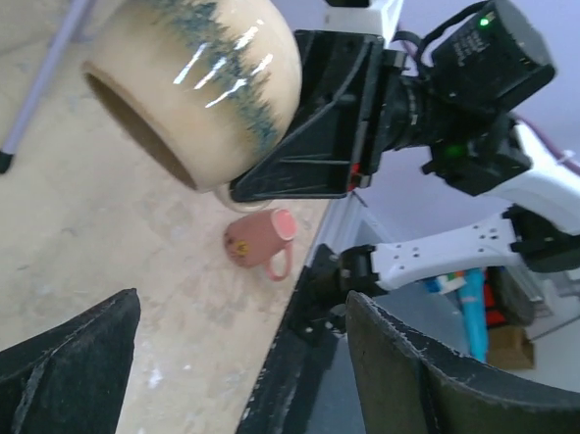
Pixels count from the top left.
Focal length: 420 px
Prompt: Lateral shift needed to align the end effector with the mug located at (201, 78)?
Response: 1.9 cm to the left.

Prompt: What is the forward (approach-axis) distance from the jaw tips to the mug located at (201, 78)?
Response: 8.8 cm.

